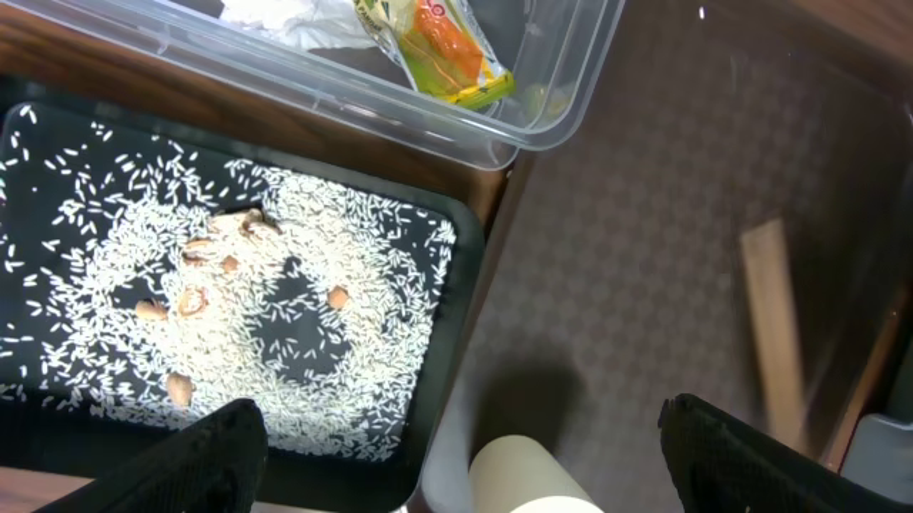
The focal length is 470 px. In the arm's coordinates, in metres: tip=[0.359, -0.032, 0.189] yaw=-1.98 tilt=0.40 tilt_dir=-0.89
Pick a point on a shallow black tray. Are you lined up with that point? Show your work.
Shallow black tray: pixel (59, 442)
Going straight down, the gripper lands at: (397, 279)
Error right in the image ~ -0.188 m
Error up in the image ~ -0.087 m
Image right, in the arm's axes = (cos(yaw), sin(yaw)) = (cos(-1.98), sin(-1.98)) = (-0.398, -0.917)
Image up, in the arm's axes = (-sin(yaw), cos(yaw)) = (0.917, -0.398)
Move = error right * image right + error up * image up = -0.188 * (-0.398, -0.917) + (-0.087) * (0.917, -0.398) = (-0.005, 0.207) m
New position = tip + move = (0.359, -0.032) + (-0.005, 0.207) = (0.354, 0.175) m
Distance to move = sqrt((-0.005)**2 + 0.207**2) = 0.207 m
Lined up (within 0.02 m)? 0.207 >= 0.02, so no
